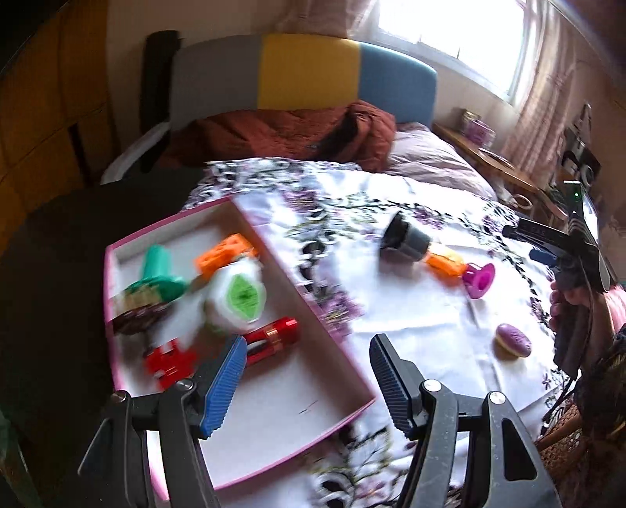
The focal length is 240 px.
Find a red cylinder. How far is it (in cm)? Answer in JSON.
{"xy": [273, 332], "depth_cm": 19.6}
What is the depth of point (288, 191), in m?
0.389
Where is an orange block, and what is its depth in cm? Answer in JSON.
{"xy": [222, 250], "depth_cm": 25.4}
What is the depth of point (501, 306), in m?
0.285
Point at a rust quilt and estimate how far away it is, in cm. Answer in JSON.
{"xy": [289, 132], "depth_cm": 64.8}
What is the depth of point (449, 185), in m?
0.573
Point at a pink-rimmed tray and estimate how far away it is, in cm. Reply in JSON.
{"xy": [313, 371], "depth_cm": 20.3}
